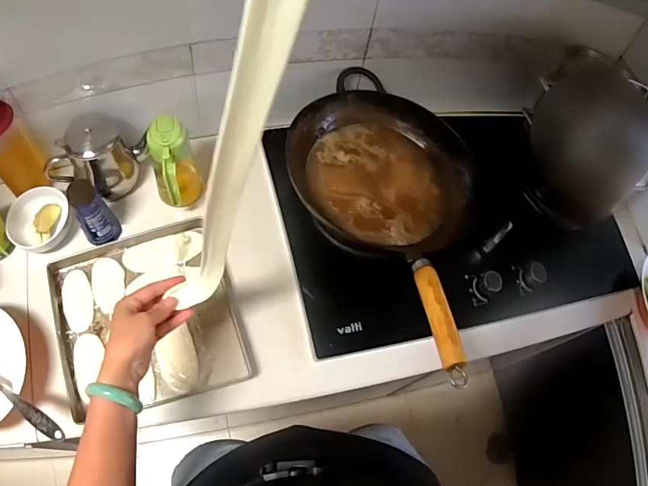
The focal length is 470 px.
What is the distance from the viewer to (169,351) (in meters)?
0.679

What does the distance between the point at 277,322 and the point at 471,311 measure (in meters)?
0.594

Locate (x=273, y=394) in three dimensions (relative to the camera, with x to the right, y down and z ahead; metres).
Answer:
(-0.074, 0.230, 0.687)

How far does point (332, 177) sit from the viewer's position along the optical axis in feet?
2.499

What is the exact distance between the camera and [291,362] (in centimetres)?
71.2

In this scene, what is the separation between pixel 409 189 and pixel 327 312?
0.247 m

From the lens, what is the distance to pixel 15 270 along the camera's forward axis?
0.699 meters

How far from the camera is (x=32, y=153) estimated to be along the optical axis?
707mm

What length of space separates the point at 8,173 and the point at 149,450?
3.339 ft

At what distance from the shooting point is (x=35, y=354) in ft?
2.104

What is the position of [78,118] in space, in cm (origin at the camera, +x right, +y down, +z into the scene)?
(-39.4, -22.2, 68.8)

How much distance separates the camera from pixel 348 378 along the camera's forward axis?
2.357 ft

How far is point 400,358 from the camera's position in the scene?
2.407ft

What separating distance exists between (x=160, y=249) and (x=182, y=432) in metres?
0.872

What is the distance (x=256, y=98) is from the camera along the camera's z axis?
0.854 feet

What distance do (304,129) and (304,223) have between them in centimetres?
16.0

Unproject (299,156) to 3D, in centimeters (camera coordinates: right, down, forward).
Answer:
(-3.6, -13.9, 75.3)

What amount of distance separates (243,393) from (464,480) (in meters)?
1.120
